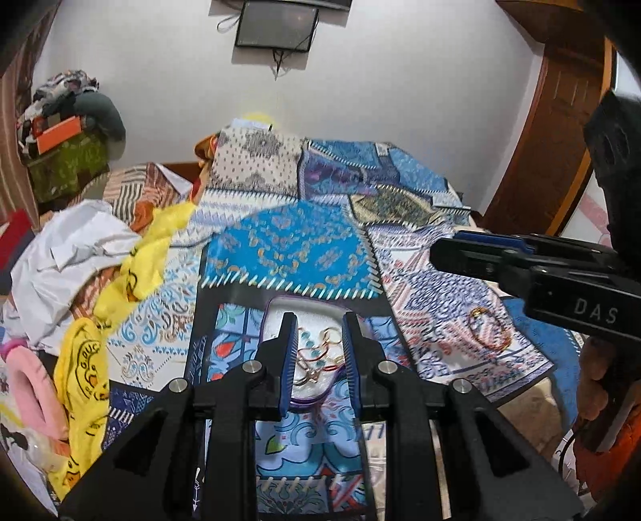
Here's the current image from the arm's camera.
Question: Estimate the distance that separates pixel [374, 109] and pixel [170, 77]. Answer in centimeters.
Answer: ~123.0 cm

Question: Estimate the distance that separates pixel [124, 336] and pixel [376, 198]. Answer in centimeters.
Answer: ~51.5 cm

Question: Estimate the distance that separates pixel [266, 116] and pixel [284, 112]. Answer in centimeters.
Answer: ~10.8 cm

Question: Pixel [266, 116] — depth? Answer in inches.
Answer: 47.9 in or so.

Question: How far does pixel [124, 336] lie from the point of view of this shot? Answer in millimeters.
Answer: Somewhere near 198 mm.

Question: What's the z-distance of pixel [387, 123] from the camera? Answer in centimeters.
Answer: Close to 136.8 cm.

